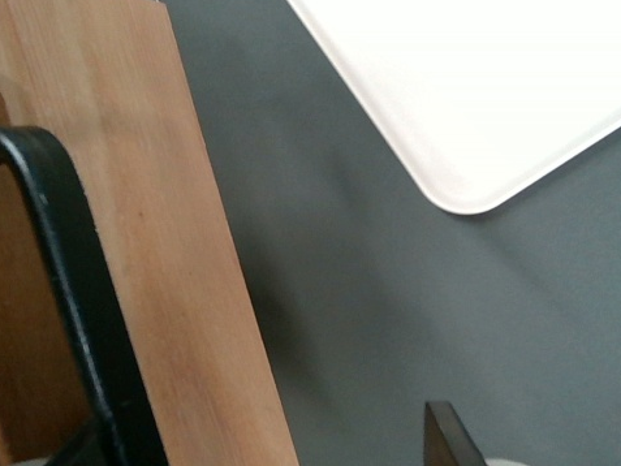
- How much distance separates the camera from the point at 125,427? Give it in millimetres. Leave out the unit.
= 121
- Which of these two is further from the camera: the point at 483,464, the point at 141,59?
= point at 141,59
- Which is at a greater distance from the camera, the point at 138,385 or the point at 113,34?
= point at 113,34
- Would you say the point at 383,323 sits under 800 millimeters away from the camera? Return a boolean.
= True
